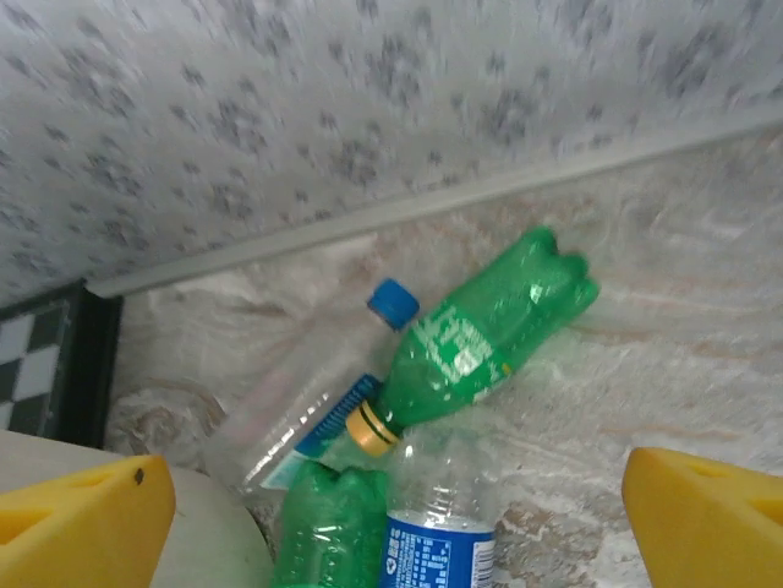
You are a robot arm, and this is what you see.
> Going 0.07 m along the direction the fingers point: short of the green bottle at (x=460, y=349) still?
Yes.
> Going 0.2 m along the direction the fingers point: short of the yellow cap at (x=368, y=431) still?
No.
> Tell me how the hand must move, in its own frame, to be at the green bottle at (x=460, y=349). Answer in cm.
3.5 cm to the right, 6.1 cm down, 14.5 cm forward.
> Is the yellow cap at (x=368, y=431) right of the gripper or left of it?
Left.
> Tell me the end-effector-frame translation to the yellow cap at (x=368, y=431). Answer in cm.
1.4 cm to the left, 11.4 cm down, 14.2 cm forward.
